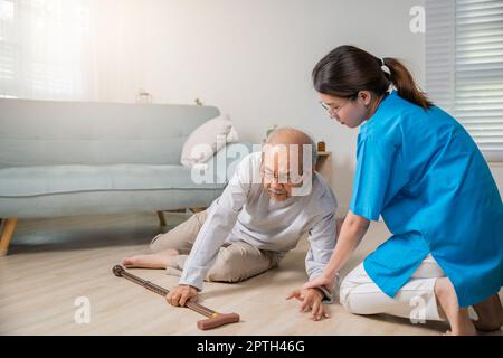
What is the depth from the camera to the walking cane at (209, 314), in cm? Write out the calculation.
Edges: (111, 269), (238, 322)
Actual size parallel to the image plane ≈ 39.2 cm
Size in pixels = √((238 − 111)² + (322 − 269)²) = 138 px
Focal length ≈ 520 px
Depth = focal length × actual size / size in pixels = 520 × 39.2 / 138 = 147.7 cm
